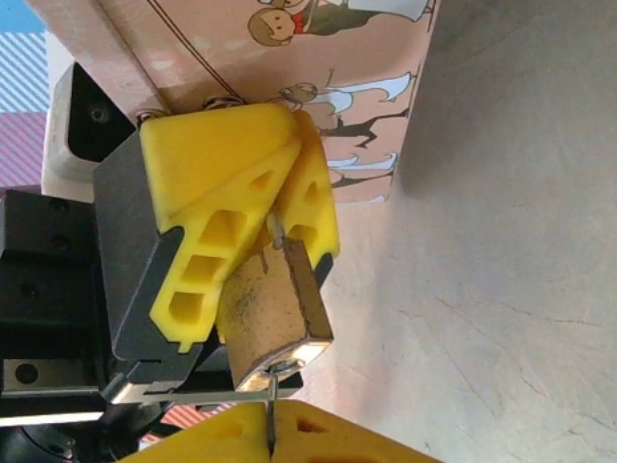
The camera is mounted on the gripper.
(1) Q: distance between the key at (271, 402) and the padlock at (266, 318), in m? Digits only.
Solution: 0.028
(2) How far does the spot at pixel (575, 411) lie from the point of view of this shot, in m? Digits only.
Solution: 0.155
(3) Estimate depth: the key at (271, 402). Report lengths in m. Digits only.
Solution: 0.088
